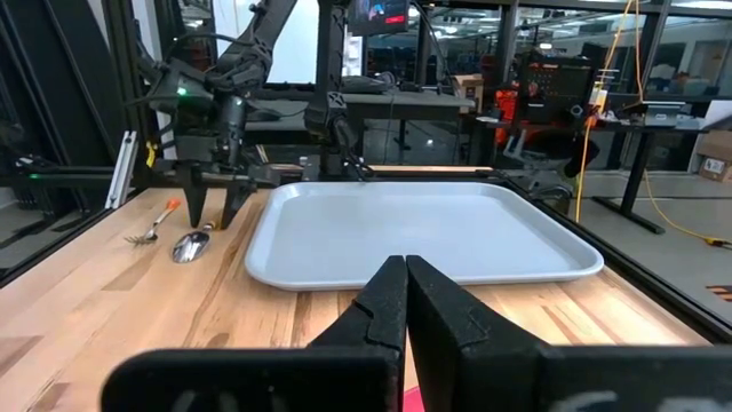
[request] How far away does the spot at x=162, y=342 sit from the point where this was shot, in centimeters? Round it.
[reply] 33
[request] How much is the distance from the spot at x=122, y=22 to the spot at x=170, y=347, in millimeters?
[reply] 562
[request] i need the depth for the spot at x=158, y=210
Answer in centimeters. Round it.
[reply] 62
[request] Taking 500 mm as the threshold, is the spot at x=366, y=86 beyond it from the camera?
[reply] yes
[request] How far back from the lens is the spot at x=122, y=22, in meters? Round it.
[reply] 0.61
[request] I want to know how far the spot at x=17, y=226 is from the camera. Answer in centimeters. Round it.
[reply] 243
